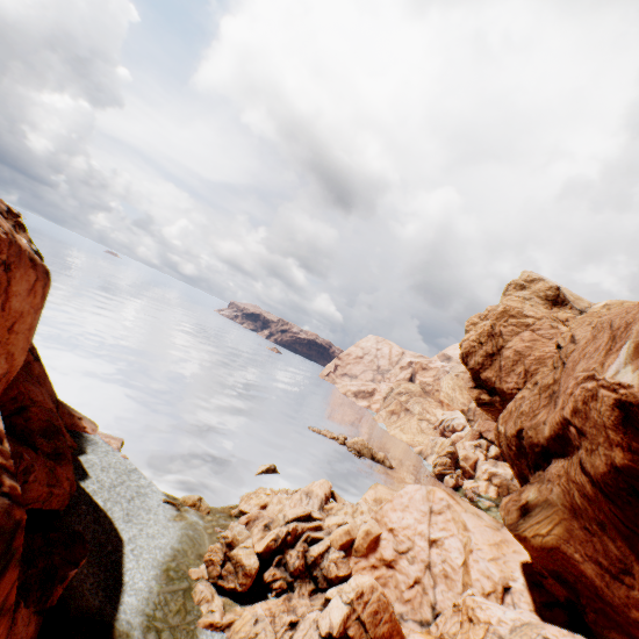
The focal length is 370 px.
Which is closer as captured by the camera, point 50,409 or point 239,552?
point 239,552

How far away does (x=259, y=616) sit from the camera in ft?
65.5

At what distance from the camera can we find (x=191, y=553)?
23.8 metres

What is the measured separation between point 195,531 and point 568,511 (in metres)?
23.3

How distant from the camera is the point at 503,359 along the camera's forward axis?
49949mm

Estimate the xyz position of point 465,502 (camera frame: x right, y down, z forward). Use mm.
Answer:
(9746, 12205, 24653)

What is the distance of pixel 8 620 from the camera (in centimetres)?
380

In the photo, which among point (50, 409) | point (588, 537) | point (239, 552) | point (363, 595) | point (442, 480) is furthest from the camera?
point (442, 480)

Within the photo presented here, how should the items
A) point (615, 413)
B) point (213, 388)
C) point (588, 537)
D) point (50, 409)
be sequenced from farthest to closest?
point (213, 388), point (50, 409), point (588, 537), point (615, 413)

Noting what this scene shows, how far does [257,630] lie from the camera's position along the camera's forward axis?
1916 centimetres

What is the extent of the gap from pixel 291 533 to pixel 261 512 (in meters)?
4.47

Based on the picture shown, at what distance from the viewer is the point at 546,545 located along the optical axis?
50.6ft

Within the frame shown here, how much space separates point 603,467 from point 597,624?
6759mm

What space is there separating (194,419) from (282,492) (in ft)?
67.3

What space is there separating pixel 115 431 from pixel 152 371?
2530 centimetres

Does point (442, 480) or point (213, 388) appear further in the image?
point (442, 480)

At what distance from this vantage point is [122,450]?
1337 inches

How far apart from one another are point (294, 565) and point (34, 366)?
24.4 meters

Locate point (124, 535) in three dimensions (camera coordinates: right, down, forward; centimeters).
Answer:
(-1146, 1274, 2234)

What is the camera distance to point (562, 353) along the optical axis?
20.7 metres

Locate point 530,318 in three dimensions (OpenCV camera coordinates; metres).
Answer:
(28.90, -0.05, 50.19)

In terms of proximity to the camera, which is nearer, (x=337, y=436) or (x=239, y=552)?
(x=239, y=552)

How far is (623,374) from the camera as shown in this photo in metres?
12.4
